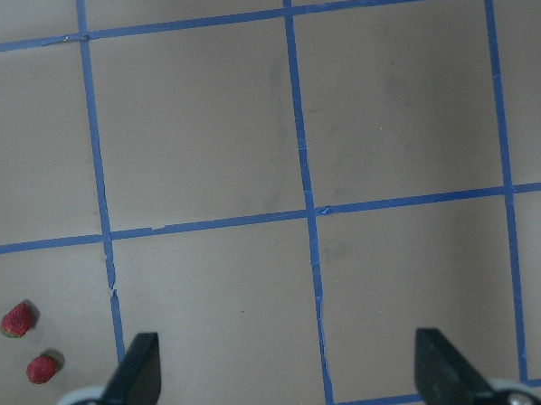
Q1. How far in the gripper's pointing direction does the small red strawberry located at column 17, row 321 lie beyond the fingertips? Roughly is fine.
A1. 0.30 meters

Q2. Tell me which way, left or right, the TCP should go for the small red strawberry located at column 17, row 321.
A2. left

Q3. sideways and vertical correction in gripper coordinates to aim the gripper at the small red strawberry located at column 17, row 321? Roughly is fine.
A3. 0.28 meters to the left and 0.13 meters down

